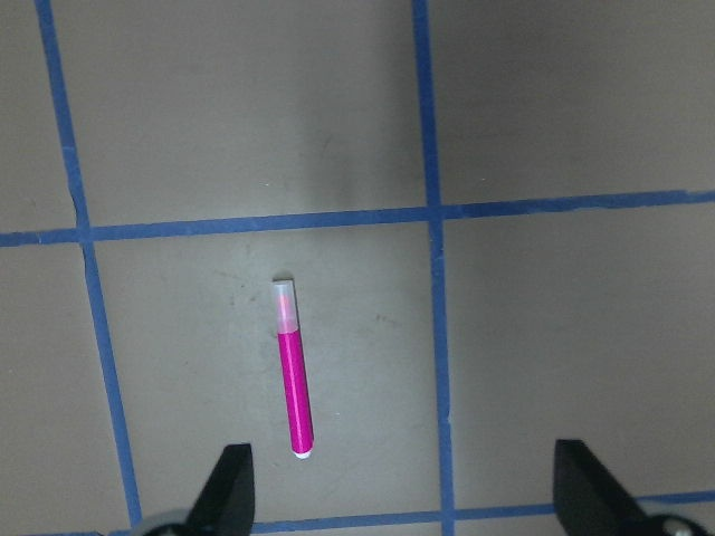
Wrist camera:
Input: Find the distance between pixel (507, 181) and the camera. Report lengths in centimetres. Roughly is fine. Just the number.
Output: 36
Input: Pixel (312, 380) is how far from pixel (673, 386)? Report lengths in centimetres. Roughly is fine. Just the number.
Output: 28
Input: How far back is pixel (312, 380) relative to pixel (339, 29), as seen by the camera? Report lengths in centimetres. Roughly is fine. Just the number.
Output: 6
Input: Please report the distance between the lens and pixel (295, 137). Report lengths in centimetres. Roughly is fine. Just the number.
Output: 35
Input: Assess if pixel (690, 30) is at a larger distance from the camera than pixel (673, 386).
Output: No
Input: Tell me how far into the scene pixel (296, 324) sits, measured from the camera. Report lengths in centimetres. Roughly is fine. Just the number.
Output: 38
Input: For the log: distance between pixel (507, 181) and pixel (295, 137)? Report lengths in centimetres. Roughly is fine. Just the number.
Output: 15
